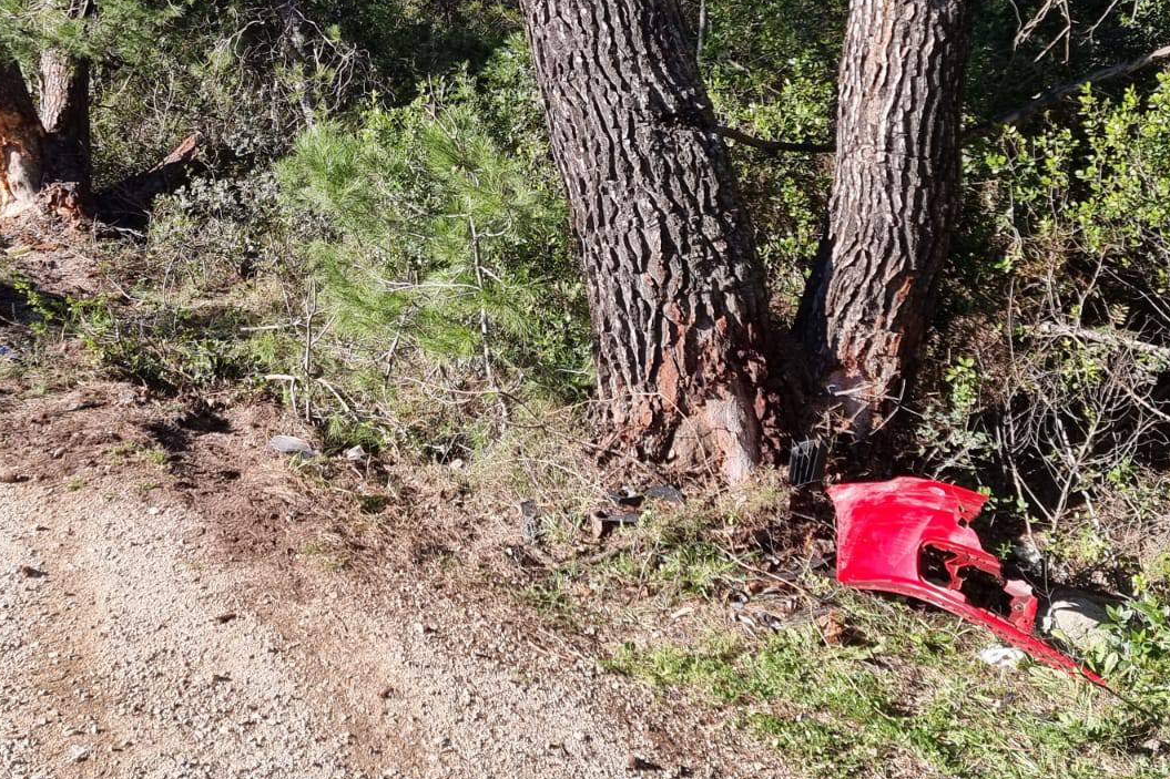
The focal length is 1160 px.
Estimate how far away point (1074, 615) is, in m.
4.137
